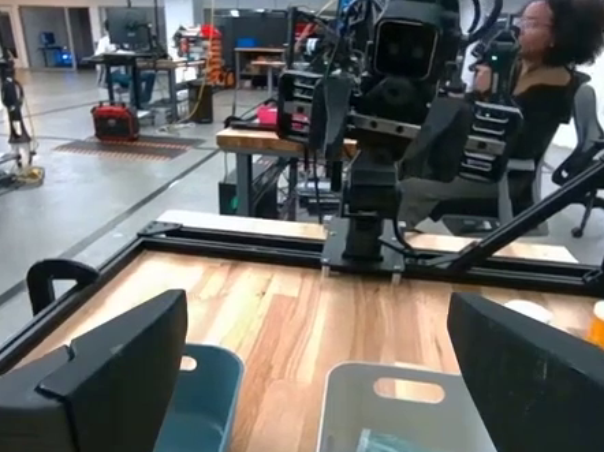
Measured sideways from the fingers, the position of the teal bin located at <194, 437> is 9 cm to the left.
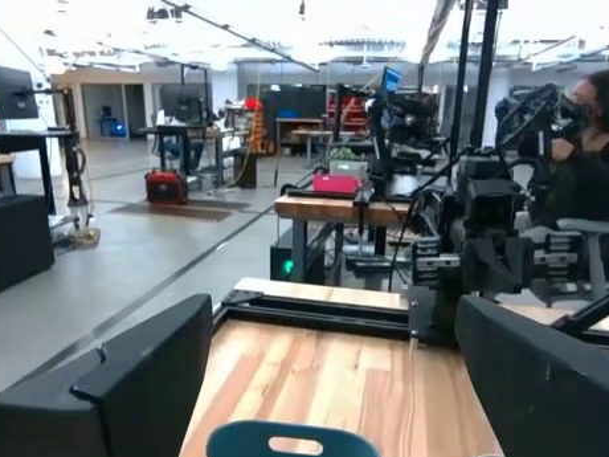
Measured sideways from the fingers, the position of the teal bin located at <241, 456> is 7 cm to the left.
